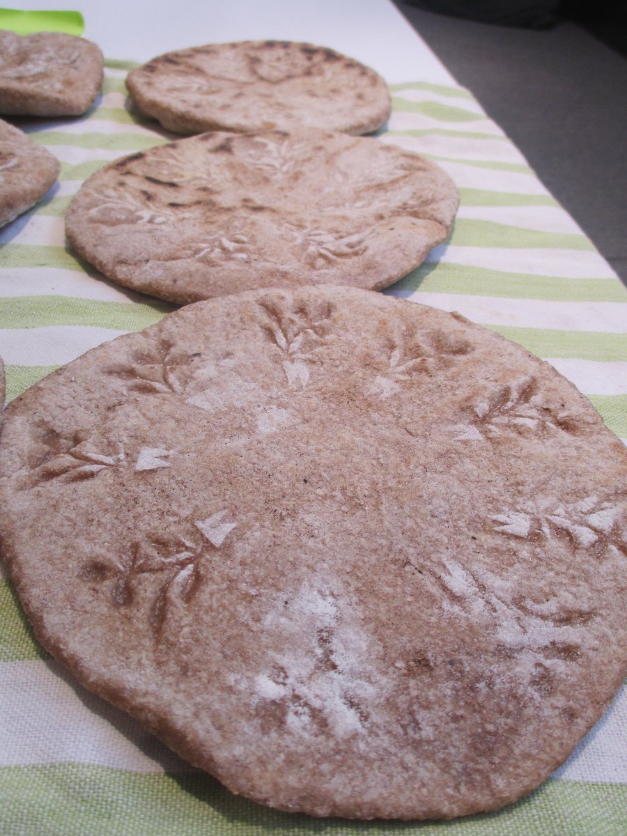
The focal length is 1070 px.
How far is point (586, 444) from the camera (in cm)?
40.8
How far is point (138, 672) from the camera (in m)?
0.34
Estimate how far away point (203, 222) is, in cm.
52.5
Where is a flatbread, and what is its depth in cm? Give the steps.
Pixel: (260, 212)
Opposite edges: (66, 222), (457, 202)
Apparent span = √((457 − 66)² + (222 − 202)²) = 392 px
Physical span ≈ 19.5 cm
Depth = focal length × physical span ÷ apparent span = 1070 × 19.5 ÷ 392 = 53.2 cm
